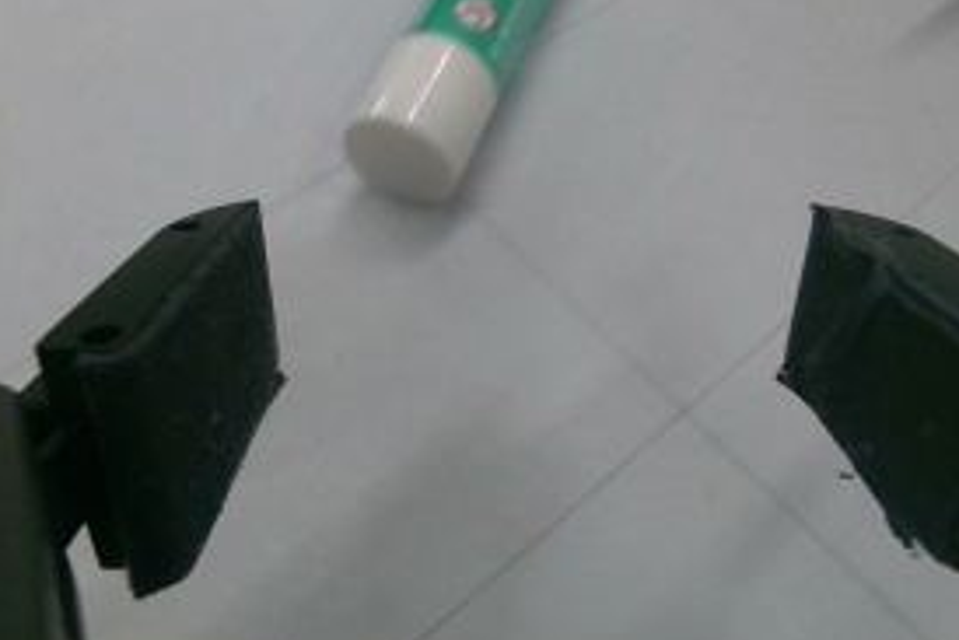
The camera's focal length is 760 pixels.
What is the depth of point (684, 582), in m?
0.13
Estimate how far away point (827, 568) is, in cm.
12.8
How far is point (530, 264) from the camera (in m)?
0.16
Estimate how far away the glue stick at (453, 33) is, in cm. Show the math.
Real span ~ 2.4 cm
Endpoints: (417, 14), (515, 68)
Span in the image = sqrt((515 - 417)**2 + (68 - 14)**2) = 112 px
Distance from the camera = focal length * real span / span in the image = 760 * 2.4 / 112 = 16.3 cm
